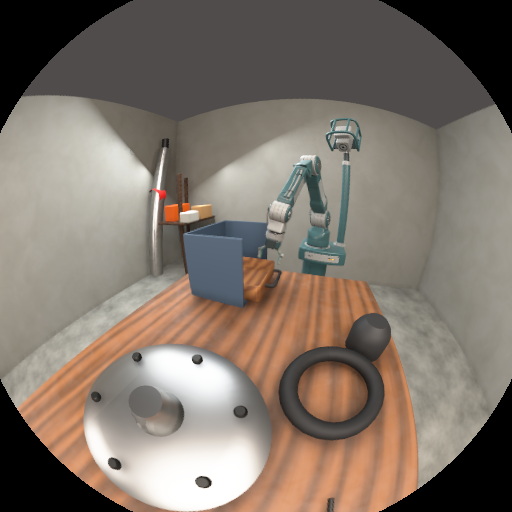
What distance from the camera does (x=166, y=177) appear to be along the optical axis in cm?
217.2

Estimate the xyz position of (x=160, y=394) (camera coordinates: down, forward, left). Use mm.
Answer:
(196, 158, 135)

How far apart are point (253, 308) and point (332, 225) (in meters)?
1.962

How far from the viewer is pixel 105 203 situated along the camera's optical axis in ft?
4.760

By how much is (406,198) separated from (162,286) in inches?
140.01

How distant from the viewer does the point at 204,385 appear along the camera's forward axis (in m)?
0.227

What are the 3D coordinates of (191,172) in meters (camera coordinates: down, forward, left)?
(-1.374, 2.450, 1.061)

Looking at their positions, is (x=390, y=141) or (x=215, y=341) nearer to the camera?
(x=215, y=341)

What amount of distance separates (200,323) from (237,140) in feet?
8.104

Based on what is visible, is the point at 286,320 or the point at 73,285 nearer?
the point at 286,320

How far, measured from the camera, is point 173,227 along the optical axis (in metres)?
2.771

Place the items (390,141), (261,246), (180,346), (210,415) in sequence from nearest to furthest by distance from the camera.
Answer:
(210,415) < (180,346) < (261,246) < (390,141)

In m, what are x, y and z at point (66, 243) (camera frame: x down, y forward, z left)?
(-0.134, 1.015, 2.038)

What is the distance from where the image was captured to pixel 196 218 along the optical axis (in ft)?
6.740

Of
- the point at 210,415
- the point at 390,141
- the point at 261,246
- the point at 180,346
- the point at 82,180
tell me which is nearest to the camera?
the point at 210,415

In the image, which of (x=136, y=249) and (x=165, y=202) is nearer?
(x=136, y=249)

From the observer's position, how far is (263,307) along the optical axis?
519mm

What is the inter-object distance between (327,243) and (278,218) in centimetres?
55.4

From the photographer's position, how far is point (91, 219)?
130.2 centimetres

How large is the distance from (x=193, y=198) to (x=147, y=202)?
773mm

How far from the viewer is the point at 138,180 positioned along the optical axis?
186.1cm

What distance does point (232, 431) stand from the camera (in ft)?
0.497

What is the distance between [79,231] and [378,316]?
8.059ft
